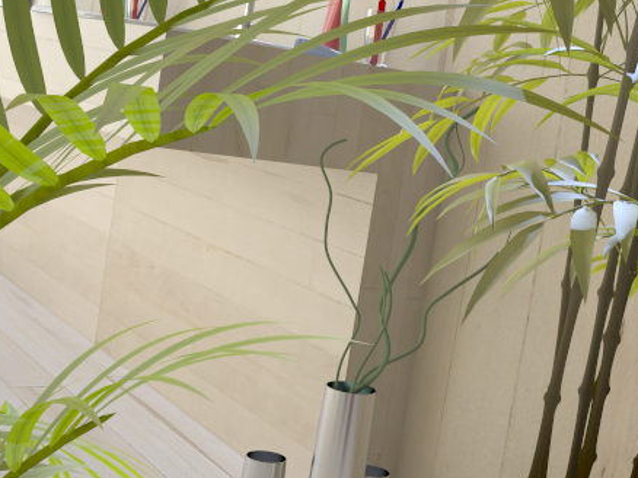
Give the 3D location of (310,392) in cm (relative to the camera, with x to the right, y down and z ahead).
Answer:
(-1, 27, 230)

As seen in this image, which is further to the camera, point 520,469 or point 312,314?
point 312,314

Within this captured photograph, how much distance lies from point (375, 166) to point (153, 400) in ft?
3.11

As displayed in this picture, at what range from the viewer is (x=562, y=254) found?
1.92 meters

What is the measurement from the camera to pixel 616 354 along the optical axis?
70.9 inches

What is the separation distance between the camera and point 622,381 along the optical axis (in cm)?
179

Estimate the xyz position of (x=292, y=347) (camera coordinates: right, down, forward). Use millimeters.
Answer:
(-47, 198, 2372)

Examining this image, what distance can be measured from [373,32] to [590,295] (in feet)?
2.15

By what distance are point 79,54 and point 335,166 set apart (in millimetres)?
1352

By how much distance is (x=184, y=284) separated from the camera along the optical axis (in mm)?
2822

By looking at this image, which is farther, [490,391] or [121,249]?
[121,249]

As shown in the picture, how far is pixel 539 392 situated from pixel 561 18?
1137mm

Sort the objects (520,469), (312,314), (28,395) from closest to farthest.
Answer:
(520,469)
(312,314)
(28,395)

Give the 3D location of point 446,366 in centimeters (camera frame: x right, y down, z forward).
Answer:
(22, 22, 217)

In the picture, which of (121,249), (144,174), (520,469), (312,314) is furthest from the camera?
(121,249)

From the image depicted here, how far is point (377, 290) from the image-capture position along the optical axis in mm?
2197

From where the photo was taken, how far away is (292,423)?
235 cm

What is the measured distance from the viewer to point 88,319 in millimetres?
3330

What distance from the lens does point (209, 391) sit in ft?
8.76

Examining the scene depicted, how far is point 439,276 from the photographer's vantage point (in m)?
2.21

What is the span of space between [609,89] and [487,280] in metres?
0.27

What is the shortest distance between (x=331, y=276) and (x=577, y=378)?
550 millimetres
